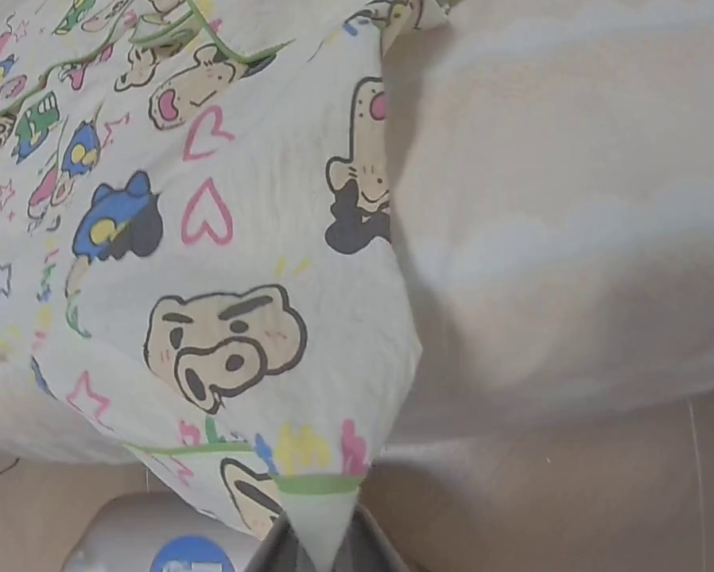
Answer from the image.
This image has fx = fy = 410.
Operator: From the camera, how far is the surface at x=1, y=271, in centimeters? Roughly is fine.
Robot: 18 cm.
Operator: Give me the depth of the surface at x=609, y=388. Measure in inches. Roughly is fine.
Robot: 6 in.
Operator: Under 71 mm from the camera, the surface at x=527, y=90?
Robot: No.
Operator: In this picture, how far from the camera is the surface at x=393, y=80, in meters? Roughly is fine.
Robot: 0.14 m.
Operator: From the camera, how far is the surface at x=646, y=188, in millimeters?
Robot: 110 mm.
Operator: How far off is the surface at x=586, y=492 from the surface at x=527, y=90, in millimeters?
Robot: 483 mm.
